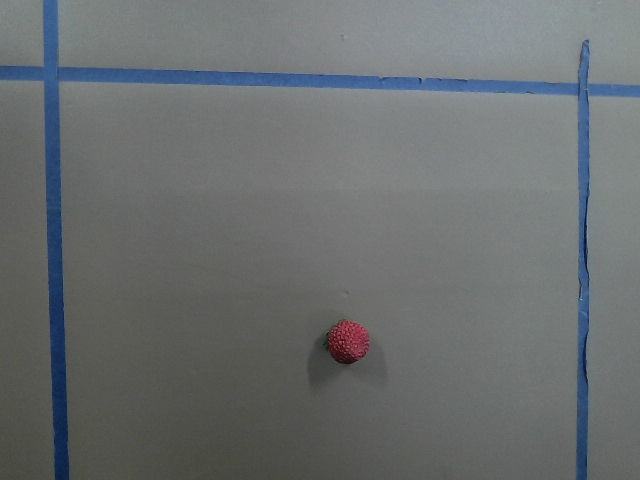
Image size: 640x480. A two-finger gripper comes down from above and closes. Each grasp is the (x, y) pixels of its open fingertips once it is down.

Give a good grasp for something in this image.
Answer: [[316, 360], [371, 315]]

